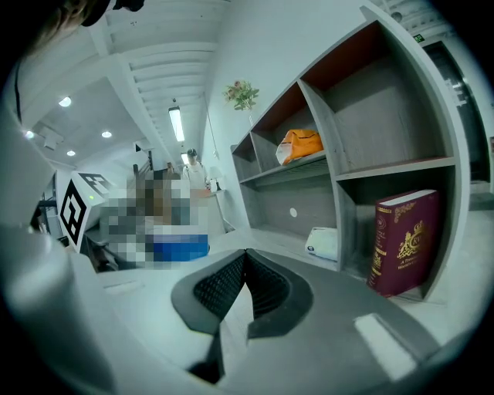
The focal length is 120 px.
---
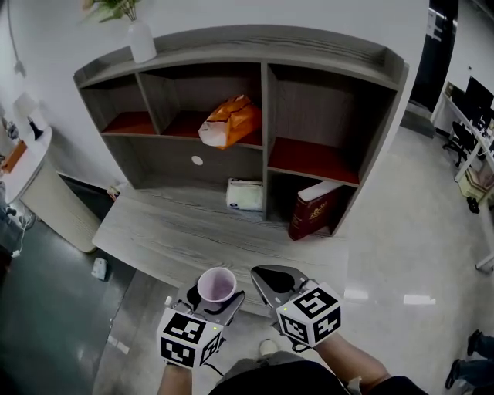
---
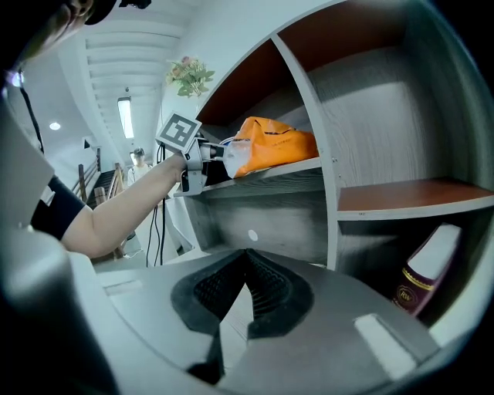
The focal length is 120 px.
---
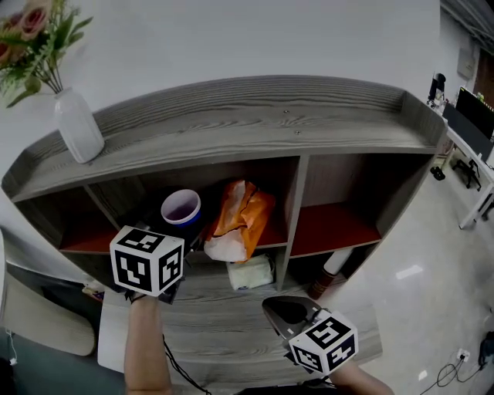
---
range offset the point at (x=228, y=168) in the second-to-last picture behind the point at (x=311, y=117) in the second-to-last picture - 9.3 cm.
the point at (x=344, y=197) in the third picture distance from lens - 15.3 cm.
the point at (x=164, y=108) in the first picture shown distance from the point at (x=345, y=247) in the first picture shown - 301.8 cm.
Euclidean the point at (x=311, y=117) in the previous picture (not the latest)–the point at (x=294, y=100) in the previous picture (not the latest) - 17.7 cm.
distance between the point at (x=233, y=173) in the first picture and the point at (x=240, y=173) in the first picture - 50.4 cm.
